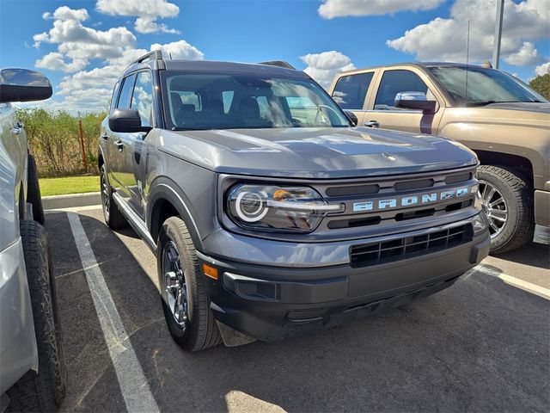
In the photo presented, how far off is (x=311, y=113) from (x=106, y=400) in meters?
2.59

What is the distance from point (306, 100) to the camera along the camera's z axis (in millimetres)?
3623

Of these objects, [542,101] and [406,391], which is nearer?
[406,391]

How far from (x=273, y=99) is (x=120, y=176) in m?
1.73

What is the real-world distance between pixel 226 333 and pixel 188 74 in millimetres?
2032

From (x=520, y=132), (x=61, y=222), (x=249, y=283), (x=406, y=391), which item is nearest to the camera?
(x=249, y=283)

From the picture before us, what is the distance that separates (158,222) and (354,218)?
149 centimetres

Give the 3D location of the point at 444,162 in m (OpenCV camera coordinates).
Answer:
(0.97, -0.25, 2.28)

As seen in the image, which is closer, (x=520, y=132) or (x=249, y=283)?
(x=249, y=283)

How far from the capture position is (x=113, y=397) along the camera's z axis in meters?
2.14

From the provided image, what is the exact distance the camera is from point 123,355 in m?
2.50

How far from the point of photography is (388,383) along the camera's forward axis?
89.2 inches

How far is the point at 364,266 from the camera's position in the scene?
1.91m

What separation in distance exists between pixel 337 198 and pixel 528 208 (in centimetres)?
297

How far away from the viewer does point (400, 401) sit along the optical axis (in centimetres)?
213

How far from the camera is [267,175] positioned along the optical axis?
74.5 inches

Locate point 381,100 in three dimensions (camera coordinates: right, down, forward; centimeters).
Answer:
(147, -146, 548)

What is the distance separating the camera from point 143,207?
124 inches

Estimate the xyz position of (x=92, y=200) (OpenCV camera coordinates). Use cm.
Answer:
(-314, -10, 686)

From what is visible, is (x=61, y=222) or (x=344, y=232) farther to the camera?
(x=61, y=222)

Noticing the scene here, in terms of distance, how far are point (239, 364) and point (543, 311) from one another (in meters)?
2.39

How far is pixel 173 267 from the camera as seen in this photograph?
2.60 metres

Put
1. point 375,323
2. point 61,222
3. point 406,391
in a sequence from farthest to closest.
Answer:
point 61,222
point 375,323
point 406,391
